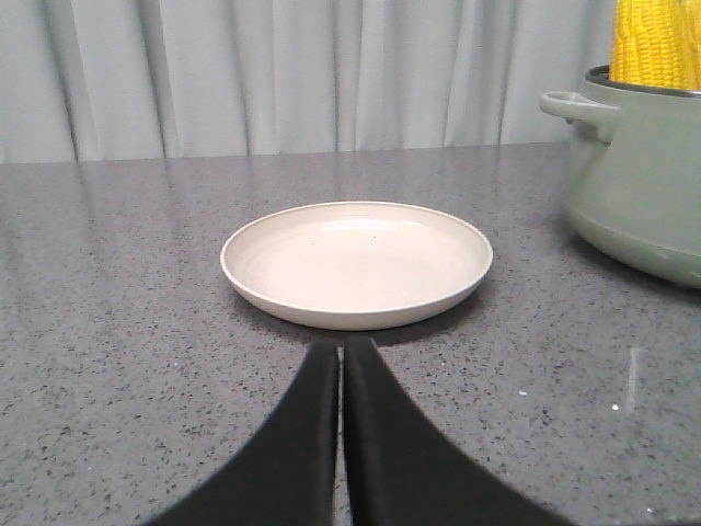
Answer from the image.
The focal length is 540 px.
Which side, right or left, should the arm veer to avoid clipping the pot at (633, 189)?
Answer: left
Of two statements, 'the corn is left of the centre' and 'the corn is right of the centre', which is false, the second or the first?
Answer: the first
